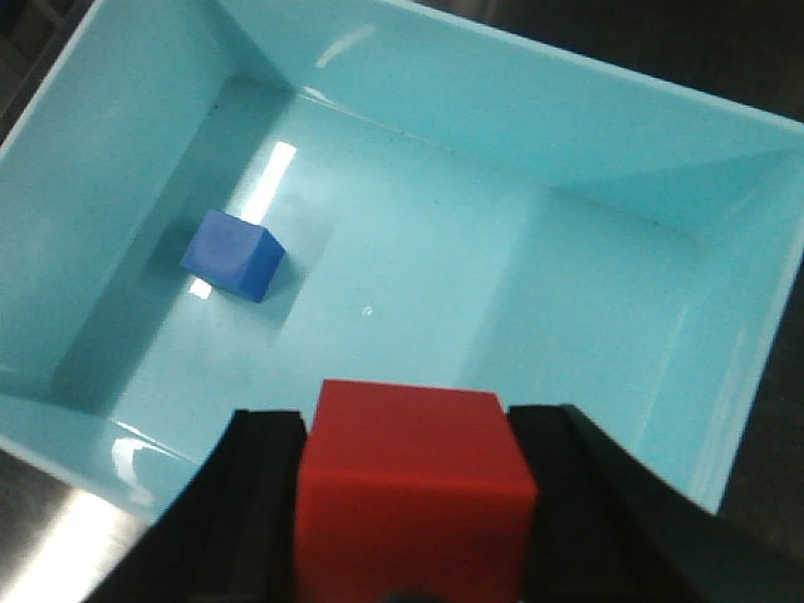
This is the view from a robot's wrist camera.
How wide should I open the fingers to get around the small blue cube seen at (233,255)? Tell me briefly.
Just about 4.7 centimeters.

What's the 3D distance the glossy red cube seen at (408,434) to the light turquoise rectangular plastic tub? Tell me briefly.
Around 27.9 centimeters, point to point.

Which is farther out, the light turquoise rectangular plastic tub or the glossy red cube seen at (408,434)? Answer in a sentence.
The light turquoise rectangular plastic tub is more distant.

